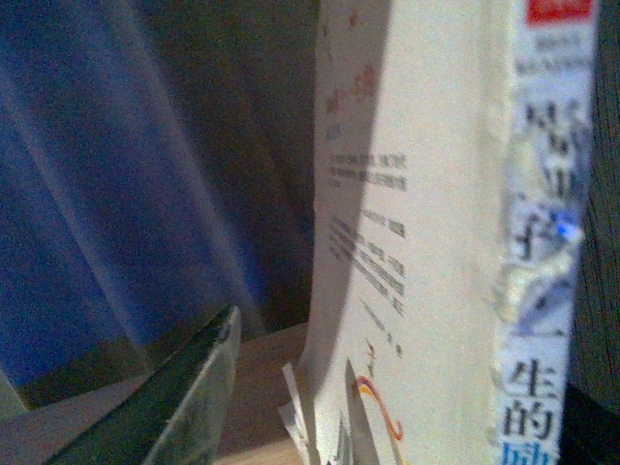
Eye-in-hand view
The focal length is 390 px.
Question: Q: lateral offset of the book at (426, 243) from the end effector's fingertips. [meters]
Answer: 0.012 to the right

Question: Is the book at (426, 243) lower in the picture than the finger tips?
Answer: no

